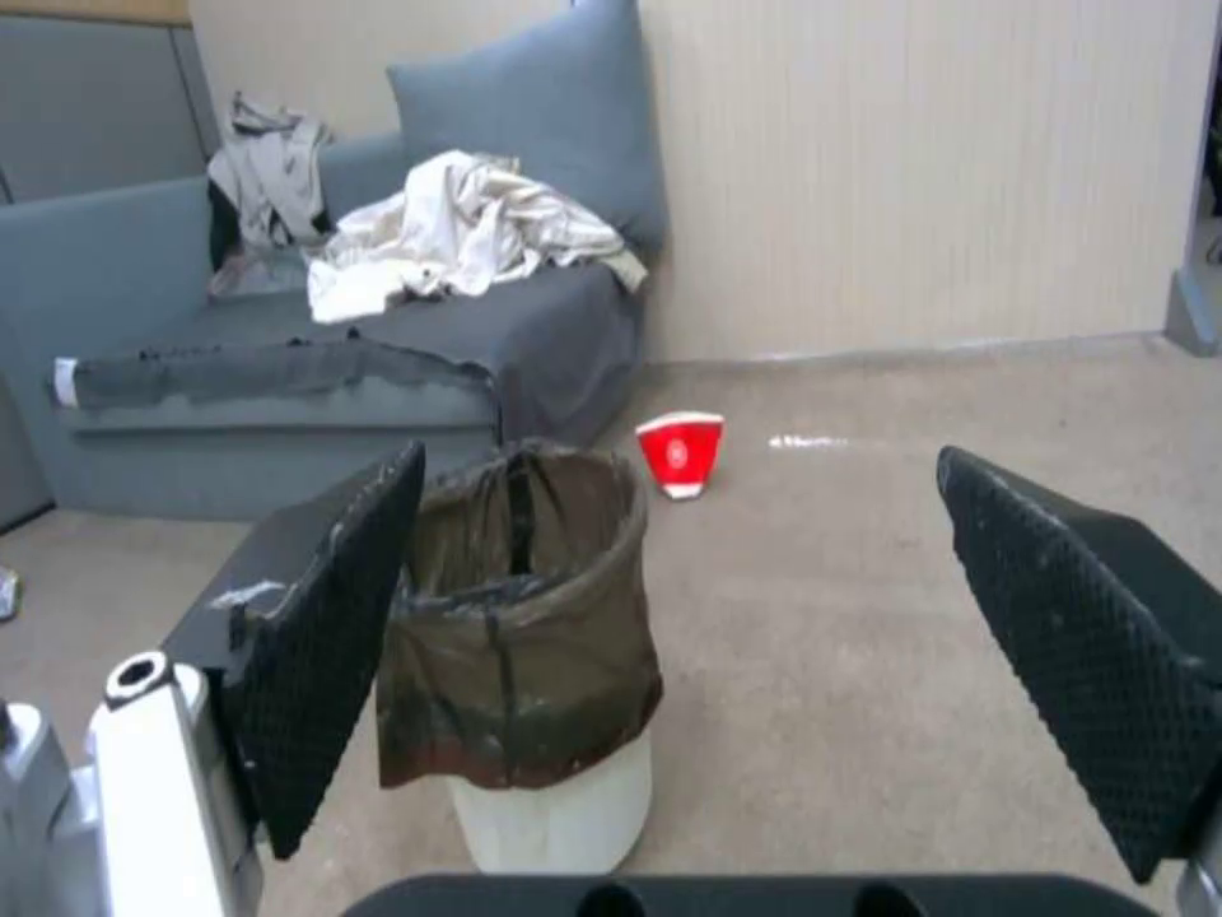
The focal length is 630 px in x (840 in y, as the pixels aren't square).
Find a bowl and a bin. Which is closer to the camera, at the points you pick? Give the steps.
Bowl: at (682, 454), depth ≈ 108.9 cm
Bin: at (530, 648), depth ≈ 45.8 cm
Comparison: 45.8 < 108.9
Closer to the camera: bin
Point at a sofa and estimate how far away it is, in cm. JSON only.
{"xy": [256, 357], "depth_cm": 115.1}
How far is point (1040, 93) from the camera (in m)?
1.252
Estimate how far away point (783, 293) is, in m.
1.528
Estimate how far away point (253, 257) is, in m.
1.771
